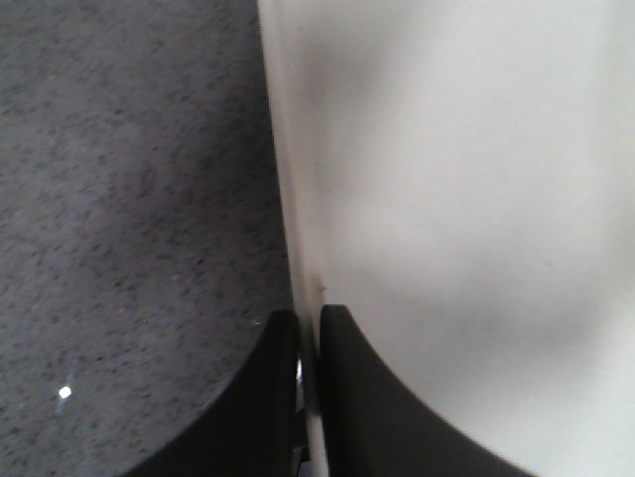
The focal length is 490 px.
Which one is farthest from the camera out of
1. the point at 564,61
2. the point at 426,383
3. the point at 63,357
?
the point at 63,357

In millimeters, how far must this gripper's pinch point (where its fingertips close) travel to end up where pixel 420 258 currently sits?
46

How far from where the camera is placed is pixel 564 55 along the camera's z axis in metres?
0.16

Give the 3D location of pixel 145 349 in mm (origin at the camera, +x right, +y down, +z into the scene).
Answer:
(-71, 59, 218)

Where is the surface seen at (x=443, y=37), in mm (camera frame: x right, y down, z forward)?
(44, -58, 162)

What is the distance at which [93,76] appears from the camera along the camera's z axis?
223 mm

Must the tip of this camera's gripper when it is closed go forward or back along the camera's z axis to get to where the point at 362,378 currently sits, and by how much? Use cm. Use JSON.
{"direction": "back", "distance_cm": 3.6}

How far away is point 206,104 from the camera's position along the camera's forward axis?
22.4 centimetres

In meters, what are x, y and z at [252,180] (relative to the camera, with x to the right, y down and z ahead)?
(-0.025, -0.016, 0.223)

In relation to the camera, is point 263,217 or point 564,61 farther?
point 263,217

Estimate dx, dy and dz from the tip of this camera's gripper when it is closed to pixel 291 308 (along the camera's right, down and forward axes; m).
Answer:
(-0.007, 0.012, 0.099)

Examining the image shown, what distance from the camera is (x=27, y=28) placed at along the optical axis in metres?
0.22

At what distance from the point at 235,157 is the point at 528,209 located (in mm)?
125

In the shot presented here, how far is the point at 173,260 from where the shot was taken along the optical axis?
22.0 cm

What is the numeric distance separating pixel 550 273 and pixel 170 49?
0.18m

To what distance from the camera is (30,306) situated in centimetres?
21.4

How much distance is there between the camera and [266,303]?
0.22m

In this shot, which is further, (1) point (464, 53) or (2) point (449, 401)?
(1) point (464, 53)

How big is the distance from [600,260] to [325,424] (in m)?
0.10

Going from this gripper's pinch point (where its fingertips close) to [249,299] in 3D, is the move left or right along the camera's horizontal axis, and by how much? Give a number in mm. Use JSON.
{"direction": "left", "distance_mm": 26}

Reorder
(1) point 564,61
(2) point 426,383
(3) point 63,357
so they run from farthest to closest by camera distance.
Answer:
(3) point 63,357, (1) point 564,61, (2) point 426,383

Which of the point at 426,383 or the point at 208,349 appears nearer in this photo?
the point at 426,383

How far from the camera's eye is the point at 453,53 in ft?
0.53

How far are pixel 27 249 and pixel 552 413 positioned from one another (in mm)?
210

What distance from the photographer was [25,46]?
22.3 cm

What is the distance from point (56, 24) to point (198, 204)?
0.10m

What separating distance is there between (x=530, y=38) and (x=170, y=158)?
0.494ft
